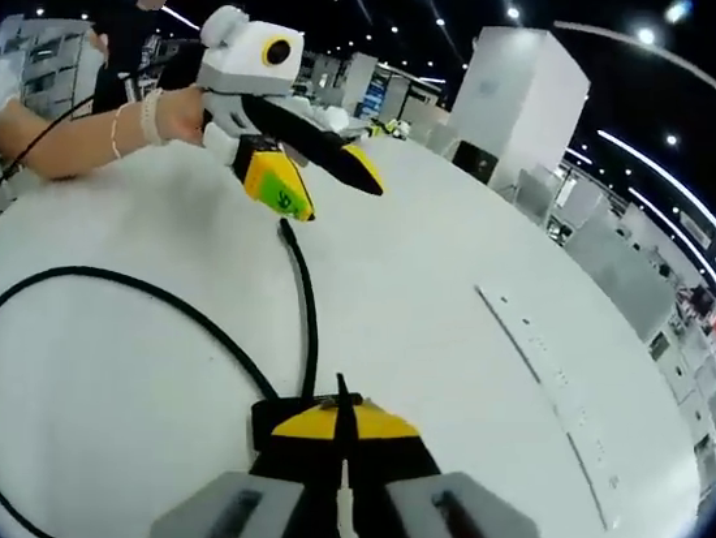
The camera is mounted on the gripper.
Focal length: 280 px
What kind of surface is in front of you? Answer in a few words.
A smooth white tabletop.
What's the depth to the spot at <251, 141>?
6.0 in
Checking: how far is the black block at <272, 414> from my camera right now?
4.1 in
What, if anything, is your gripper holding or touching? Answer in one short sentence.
My gripper is at a small black block-like object with black cable attached.
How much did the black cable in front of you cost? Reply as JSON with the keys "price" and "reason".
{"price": null, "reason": "I can't tell the cable's price from a photo."}
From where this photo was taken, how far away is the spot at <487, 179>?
93.9 in
